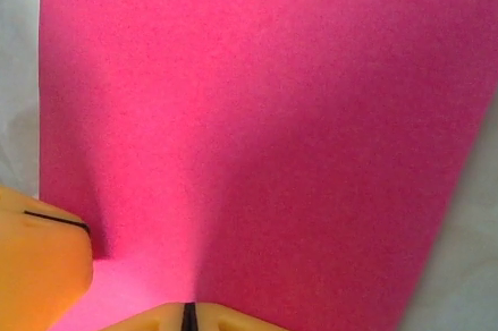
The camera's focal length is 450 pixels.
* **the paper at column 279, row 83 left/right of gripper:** Right.
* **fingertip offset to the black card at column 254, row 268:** Not in the image.
